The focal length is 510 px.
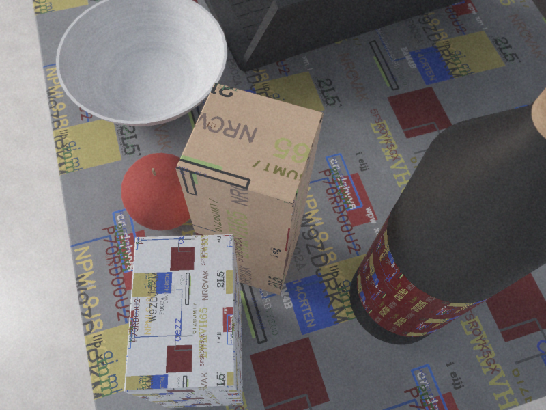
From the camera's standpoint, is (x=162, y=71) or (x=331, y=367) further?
(x=162, y=71)

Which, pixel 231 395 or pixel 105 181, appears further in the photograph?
pixel 105 181

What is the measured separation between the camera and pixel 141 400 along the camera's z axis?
1.443ft

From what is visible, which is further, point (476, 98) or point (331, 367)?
point (476, 98)

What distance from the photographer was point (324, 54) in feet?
1.980

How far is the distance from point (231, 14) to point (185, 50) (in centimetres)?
7.4

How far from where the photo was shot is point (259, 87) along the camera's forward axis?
0.581 m

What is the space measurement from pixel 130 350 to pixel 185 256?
0.213ft

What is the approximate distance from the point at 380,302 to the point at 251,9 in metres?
0.394

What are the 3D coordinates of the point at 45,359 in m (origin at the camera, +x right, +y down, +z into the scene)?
(-0.533, 0.360, 1.196)

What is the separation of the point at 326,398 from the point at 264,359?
63mm

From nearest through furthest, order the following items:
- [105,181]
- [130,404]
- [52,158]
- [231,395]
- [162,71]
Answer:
1. [231,395]
2. [130,404]
3. [105,181]
4. [162,71]
5. [52,158]

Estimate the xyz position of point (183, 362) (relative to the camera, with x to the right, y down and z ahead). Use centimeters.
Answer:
(-5.2, 9.1, 29.7)

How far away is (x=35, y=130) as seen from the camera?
4.772 feet

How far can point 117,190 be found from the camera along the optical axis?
52.2cm

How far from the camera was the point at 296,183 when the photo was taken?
0.981 ft

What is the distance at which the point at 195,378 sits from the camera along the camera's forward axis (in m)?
0.293

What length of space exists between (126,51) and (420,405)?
0.481 metres

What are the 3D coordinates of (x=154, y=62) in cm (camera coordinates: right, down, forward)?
(-13.6, -16.3, 58.7)

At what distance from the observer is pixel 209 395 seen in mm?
342

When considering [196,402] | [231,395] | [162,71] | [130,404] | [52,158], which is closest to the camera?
[231,395]

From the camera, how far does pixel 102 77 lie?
56.9 cm

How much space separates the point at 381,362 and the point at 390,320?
0.237ft
